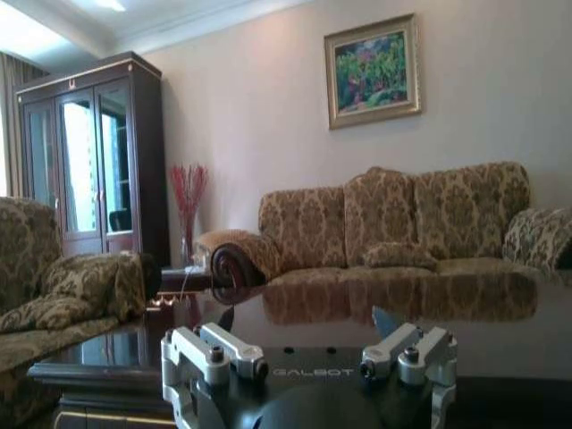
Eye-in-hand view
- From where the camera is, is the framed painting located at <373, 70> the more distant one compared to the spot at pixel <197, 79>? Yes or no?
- No
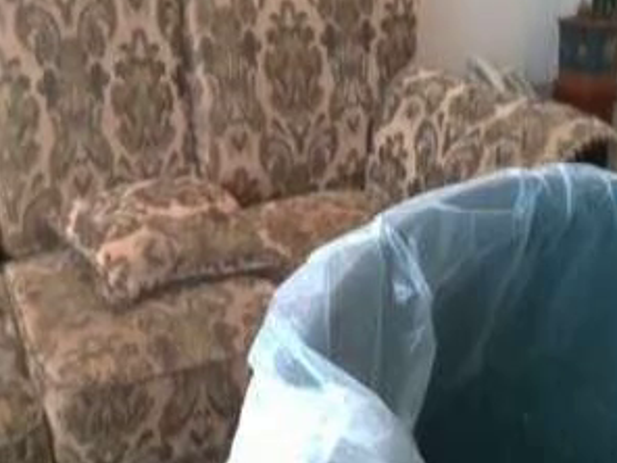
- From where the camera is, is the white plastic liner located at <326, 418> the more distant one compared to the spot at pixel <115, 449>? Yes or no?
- No
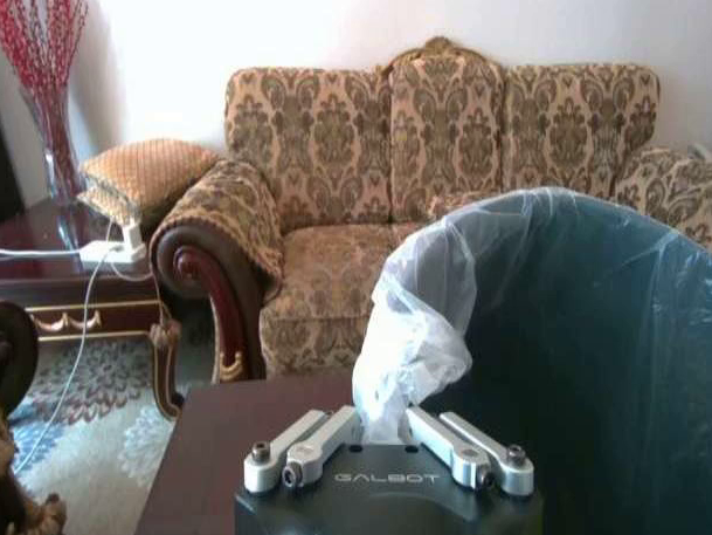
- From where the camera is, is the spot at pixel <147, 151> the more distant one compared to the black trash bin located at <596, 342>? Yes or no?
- Yes
